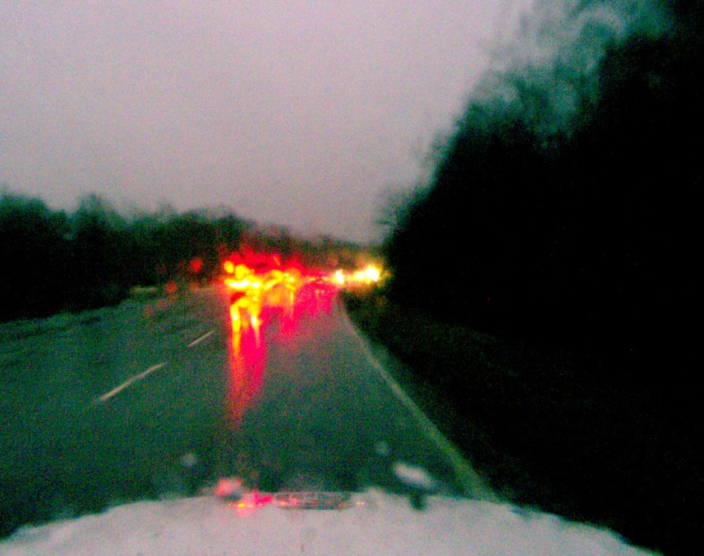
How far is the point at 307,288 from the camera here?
47.1m

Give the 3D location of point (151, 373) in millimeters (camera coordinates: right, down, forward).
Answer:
(-3324, 1548, 9336)

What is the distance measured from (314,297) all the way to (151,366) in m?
37.7

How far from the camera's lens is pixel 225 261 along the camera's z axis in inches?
2908

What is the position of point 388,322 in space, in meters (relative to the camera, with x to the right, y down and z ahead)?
(1.06, 1.36, 18.42)

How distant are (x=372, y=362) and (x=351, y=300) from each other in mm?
24031

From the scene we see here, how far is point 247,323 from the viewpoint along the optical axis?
114 ft

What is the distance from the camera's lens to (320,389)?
26.7ft

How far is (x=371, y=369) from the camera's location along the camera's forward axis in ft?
32.7

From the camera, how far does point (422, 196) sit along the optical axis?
3365 cm

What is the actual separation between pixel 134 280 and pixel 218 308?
40.1 meters

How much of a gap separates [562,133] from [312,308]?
34.1 meters

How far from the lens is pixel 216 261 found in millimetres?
73770

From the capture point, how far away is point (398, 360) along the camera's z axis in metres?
11.5

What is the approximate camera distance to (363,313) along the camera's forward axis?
2454 centimetres

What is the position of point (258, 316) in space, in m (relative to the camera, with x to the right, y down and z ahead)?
(-5.77, 2.26, 34.96)
